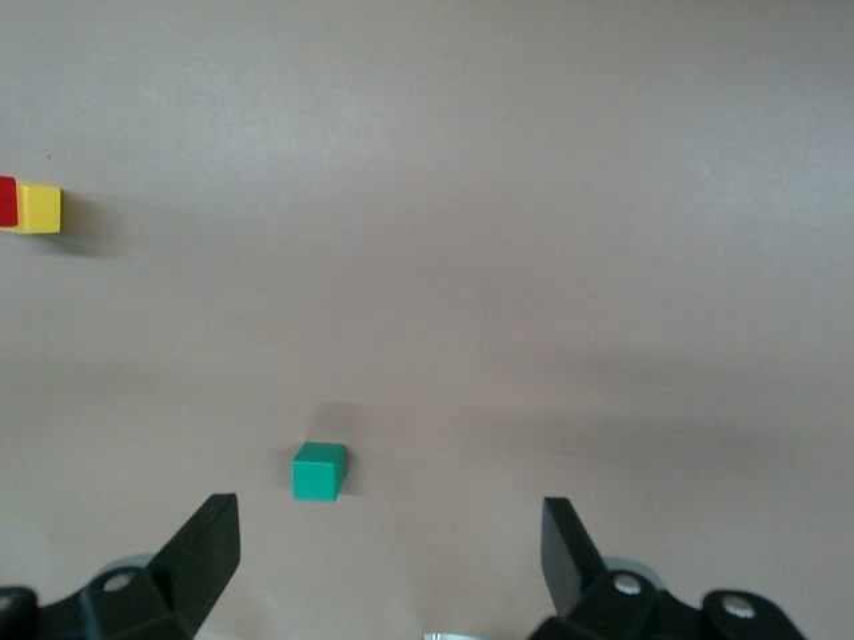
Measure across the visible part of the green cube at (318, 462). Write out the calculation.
Physical size ~ 6.5 cm
Edges: (316, 500), (320, 442)
Apparent size = sqrt((320 - 316)**2 + (500 - 442)**2) = 58 px
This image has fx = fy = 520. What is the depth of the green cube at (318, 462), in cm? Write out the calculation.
Depth = focal length * physical size / apparent size = 520 * 6.5 / 58 = 58.3 cm
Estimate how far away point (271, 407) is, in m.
0.616
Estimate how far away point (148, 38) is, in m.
0.531
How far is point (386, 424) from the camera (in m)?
0.614
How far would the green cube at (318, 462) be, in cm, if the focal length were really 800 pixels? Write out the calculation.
Depth = focal length * physical size / apparent size = 800 * 6.5 / 58 = 89.7 cm
